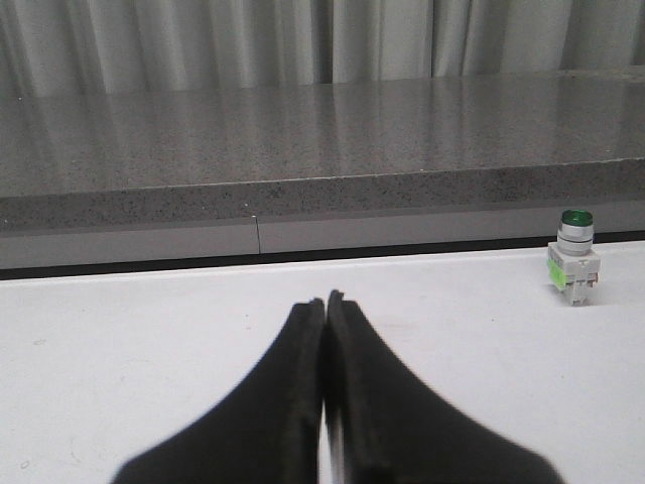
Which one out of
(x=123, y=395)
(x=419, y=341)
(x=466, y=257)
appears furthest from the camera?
(x=466, y=257)

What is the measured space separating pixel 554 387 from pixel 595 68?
105.5 centimetres

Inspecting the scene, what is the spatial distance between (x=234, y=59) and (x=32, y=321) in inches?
31.09

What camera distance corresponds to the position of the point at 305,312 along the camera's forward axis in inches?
4.65

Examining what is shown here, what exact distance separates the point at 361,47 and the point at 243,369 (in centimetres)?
88.2

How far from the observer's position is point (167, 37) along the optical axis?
1072 millimetres

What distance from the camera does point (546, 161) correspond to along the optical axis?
0.51 metres

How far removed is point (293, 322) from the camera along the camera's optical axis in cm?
11.2

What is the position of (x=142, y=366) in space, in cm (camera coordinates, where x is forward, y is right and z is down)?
(40.0, -14.5, 11.8)

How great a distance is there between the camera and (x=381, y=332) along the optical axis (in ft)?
1.39

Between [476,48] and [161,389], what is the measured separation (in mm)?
982

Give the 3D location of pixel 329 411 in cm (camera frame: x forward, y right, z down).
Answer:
(10.5, 0.1, 4.1)

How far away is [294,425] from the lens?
0.227 ft

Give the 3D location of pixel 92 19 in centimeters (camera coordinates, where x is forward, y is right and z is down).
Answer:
(105.1, -48.7, -42.1)

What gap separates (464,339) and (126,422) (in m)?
0.26

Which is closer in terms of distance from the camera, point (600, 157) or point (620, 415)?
point (620, 415)

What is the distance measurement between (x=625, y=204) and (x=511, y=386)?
28.8 cm

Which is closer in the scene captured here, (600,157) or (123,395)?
(123,395)

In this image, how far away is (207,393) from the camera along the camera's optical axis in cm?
36.8

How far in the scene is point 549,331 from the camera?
0.41 meters

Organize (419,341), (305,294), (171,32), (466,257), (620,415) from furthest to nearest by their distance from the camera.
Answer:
(171,32) → (466,257) → (305,294) → (419,341) → (620,415)

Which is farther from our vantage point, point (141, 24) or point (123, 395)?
point (141, 24)

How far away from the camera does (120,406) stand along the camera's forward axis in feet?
1.18
